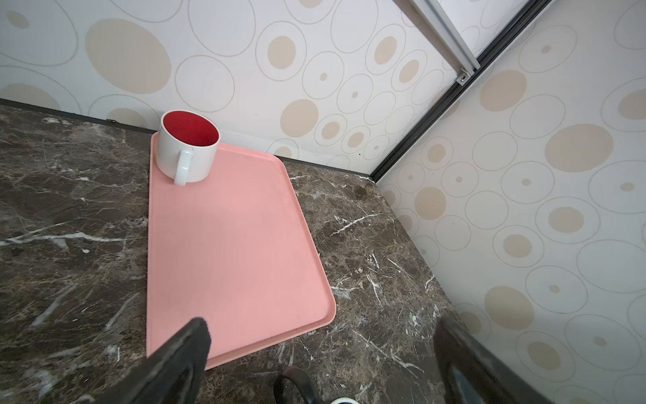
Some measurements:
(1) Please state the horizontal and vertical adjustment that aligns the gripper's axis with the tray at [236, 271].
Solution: left: 12.4 cm / down: 15.6 cm
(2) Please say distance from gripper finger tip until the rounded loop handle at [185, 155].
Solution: around 33.3 cm
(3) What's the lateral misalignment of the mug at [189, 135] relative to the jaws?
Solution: left: 22.3 cm
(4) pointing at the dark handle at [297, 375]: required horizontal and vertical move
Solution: left: 2.2 cm / down: 17.1 cm
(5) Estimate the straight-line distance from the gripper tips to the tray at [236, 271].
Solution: around 28.5 cm
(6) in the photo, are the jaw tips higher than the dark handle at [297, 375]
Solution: yes
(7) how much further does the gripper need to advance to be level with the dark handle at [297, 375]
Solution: around 7.5 cm
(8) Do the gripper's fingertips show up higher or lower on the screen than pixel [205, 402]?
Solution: higher
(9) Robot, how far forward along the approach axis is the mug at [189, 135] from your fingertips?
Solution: around 34.1 cm
